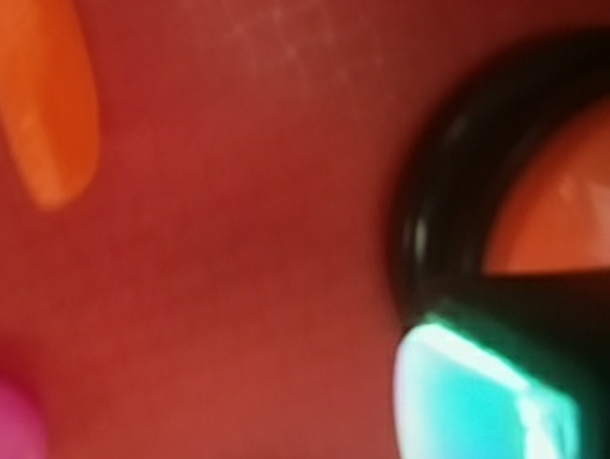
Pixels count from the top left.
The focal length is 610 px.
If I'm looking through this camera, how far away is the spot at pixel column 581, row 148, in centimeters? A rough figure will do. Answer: roughly 11 centimeters
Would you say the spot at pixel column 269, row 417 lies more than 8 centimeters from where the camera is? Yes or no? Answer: yes
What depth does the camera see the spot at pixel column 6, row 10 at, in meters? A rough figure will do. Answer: roughly 0.09 meters
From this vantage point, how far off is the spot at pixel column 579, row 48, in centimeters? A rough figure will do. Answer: roughly 13 centimeters
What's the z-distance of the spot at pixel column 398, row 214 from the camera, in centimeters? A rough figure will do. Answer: roughly 14 centimeters
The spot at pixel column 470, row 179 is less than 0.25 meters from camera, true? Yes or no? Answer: yes
